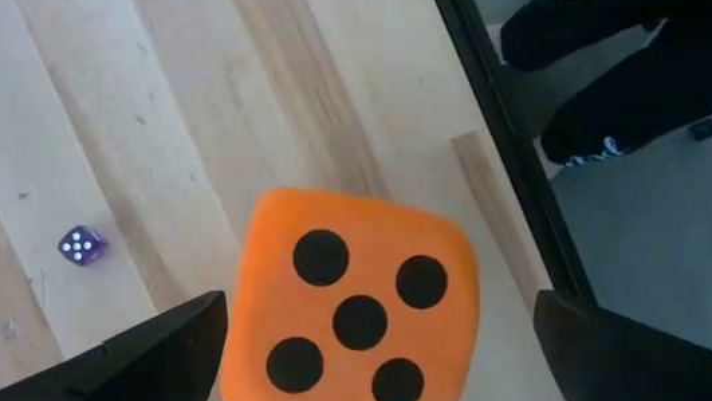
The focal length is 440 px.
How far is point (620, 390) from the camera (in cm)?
7.9
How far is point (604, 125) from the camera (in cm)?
82.3
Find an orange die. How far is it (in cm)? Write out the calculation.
Position in the image: (354, 322)
Edge pixels: (237, 301), (472, 346)
Size in pixels = √((472 − 237)² + (346 − 301)²) = 239 px
Physical size ≈ 7.5 cm
Depth = focal length × physical size ÷ size in pixels = 440 × 7.5 ÷ 239 = 13.8 cm
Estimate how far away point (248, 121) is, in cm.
20.6
